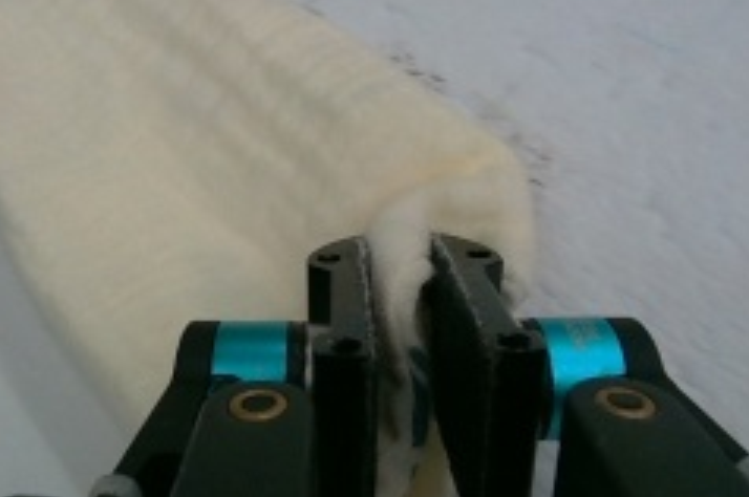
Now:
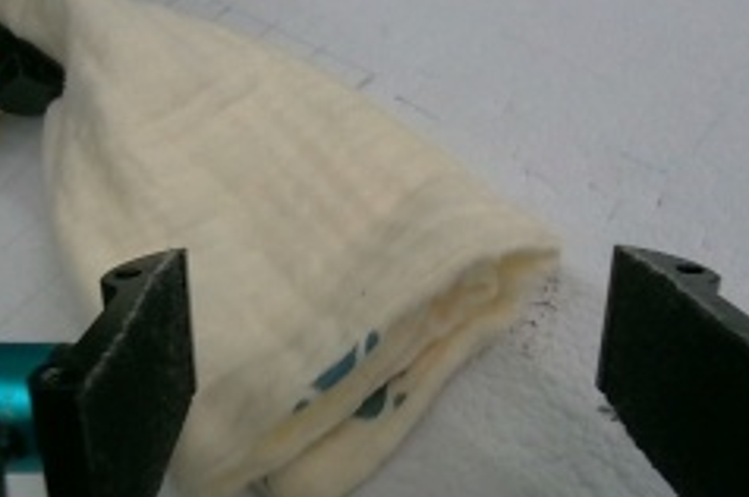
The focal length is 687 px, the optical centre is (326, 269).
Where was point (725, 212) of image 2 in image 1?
[735, 93]
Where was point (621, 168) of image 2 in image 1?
[629, 46]
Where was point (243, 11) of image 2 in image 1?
out of view
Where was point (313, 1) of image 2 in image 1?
out of view
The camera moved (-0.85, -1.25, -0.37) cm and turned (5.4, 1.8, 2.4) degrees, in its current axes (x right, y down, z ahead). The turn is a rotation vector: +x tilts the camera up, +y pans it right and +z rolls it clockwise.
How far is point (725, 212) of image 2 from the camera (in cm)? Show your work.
In image 1: (735, 93)
Lens distortion: small
Without the rotation = (735, 93) rotated by (-5.4, -1.8, -2.4) degrees = (692, 147)
Disparity in y = 147 − 212 = -65 px
Pixels from centre = 147 − 269 = -122 px
Depth = (focal length × move down − pixels from centre × move ahead) / disparity = (687 × (-1.25) − (-122) × (-0.37)) / (-65) = (-858.75 − 45.14) / (-65) = -903.89 / (-65) = 13.9 cm
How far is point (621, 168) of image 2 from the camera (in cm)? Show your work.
In image 1: (629, 46)
Lens distortion: small
Without the rotation = (629, 46) rotated by (-5.4, -1.8, -2.4) degrees = (588, 107)
Disparity in y = 107 − 168 = -61 px
Pixels from centre = 107 − 269 = -162 px
Depth = (focal length × move down − pixels from centre × move ahead) / disparity = (687 × (-1.25) − (-162) × (-0.37)) / (-61) = (-858.75 − 59.94) / (-61) = -918.69 / (-61) = 15.1 cm
